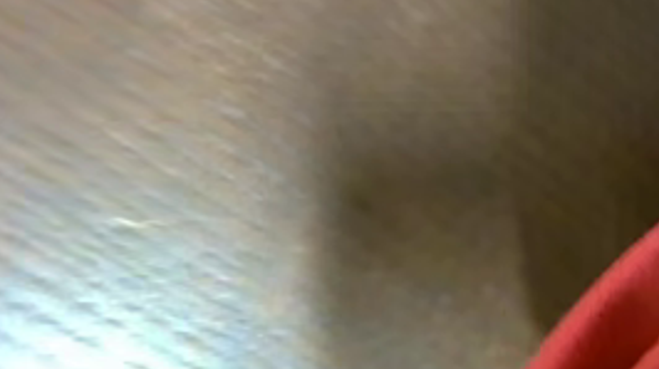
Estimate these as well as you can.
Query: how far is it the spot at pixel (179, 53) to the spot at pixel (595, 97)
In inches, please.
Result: 3.0
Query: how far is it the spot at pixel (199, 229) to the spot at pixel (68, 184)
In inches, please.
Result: 0.9
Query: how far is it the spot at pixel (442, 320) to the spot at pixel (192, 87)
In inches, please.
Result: 2.4
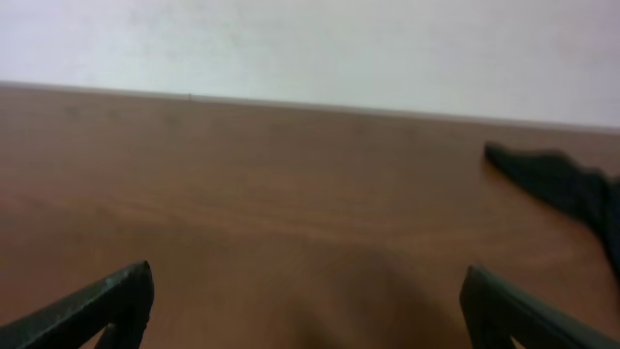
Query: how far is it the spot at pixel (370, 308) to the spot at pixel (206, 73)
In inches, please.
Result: 20.7
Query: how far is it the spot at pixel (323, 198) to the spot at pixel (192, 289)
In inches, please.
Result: 7.0
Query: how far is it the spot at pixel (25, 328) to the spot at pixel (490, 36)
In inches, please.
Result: 24.5
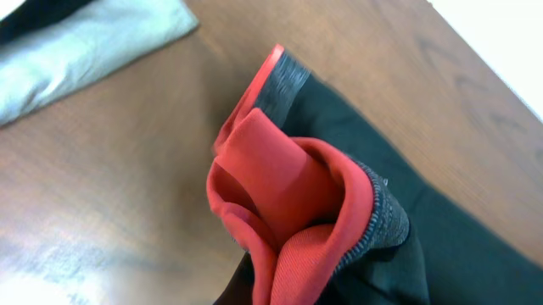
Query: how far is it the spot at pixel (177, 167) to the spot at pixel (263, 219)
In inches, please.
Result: 6.4
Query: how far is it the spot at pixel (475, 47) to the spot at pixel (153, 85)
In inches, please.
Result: 21.6
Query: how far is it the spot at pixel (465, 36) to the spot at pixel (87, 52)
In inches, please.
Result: 22.5
